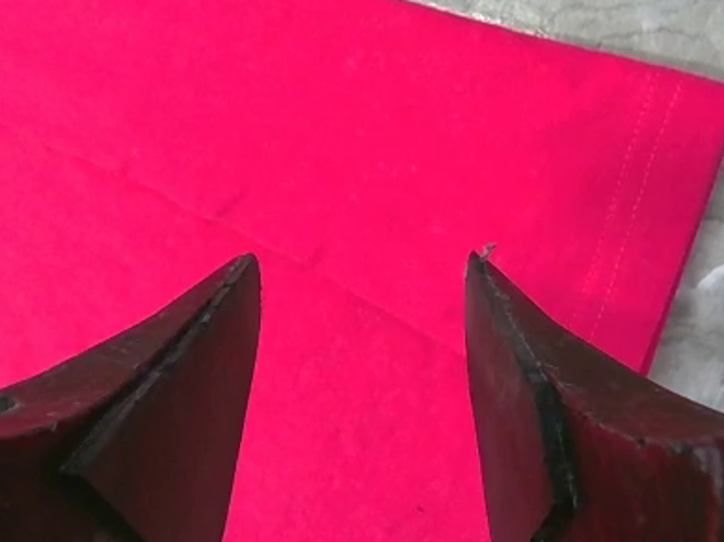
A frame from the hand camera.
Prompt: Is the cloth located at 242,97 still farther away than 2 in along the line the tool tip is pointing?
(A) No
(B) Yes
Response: B

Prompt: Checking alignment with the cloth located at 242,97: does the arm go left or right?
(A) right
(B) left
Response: B

